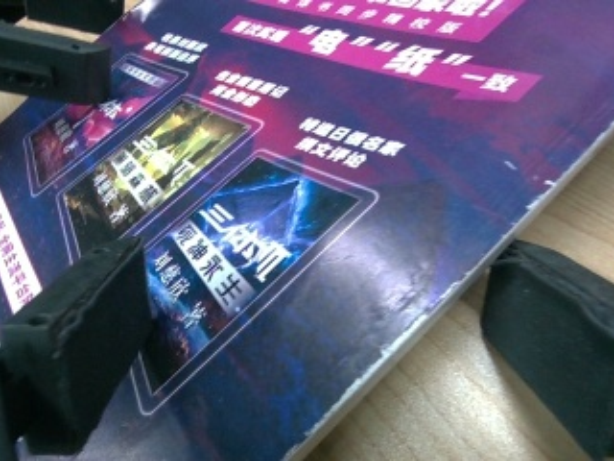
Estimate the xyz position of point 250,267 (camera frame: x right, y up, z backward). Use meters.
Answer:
(-0.014, -0.009, -0.104)

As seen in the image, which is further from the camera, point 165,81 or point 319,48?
point 165,81

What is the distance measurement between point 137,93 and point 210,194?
0.070m

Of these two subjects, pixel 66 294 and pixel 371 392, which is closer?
pixel 66 294

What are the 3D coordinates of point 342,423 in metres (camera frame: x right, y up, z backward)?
(0.009, -0.049, -0.106)

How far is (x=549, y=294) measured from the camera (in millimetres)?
73

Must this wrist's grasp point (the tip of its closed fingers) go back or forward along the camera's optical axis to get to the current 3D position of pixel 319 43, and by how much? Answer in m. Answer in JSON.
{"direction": "forward", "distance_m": 0.023}

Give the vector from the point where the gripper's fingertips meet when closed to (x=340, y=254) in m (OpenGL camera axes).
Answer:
(0.005, 0.002, 0.029)

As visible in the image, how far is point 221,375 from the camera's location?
77mm

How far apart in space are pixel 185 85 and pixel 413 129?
9.7 cm

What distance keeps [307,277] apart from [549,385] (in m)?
0.046

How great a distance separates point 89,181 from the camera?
0.140 metres

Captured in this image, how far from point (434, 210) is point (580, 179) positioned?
66 millimetres

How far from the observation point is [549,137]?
10.1cm

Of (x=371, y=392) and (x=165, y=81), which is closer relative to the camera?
(x=371, y=392)

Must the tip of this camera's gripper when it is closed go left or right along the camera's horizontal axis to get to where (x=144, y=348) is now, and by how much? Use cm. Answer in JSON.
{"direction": "left", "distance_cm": 3.5}

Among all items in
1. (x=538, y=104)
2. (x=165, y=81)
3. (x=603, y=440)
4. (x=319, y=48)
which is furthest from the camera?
(x=165, y=81)

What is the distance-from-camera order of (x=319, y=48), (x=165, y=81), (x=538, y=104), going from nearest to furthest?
(x=538, y=104) < (x=319, y=48) < (x=165, y=81)

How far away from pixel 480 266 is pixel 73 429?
0.072 m

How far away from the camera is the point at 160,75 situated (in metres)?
0.162

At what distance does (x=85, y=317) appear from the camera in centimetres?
6.4

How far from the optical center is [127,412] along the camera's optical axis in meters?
0.078

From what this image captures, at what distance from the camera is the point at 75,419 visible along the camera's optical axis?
0.061m

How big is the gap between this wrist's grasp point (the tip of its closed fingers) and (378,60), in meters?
0.056

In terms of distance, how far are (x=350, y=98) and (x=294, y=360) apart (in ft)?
0.224

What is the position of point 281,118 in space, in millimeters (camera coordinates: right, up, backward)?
(-8, 35, -129)

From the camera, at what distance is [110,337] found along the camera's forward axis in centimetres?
7.1
